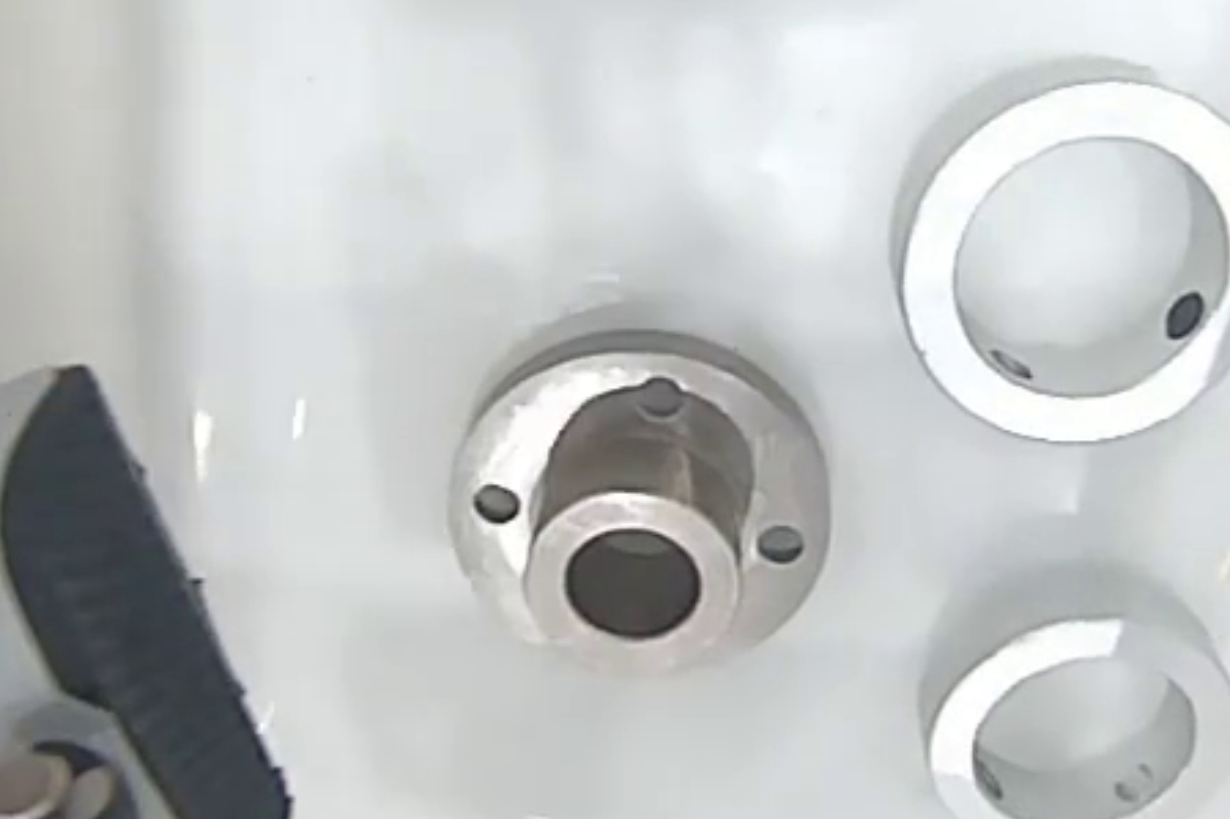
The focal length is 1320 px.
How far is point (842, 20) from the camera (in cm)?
17.0
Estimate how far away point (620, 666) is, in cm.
18.9
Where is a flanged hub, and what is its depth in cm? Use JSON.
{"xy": [636, 554], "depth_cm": 18.5}
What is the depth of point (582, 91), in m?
0.174
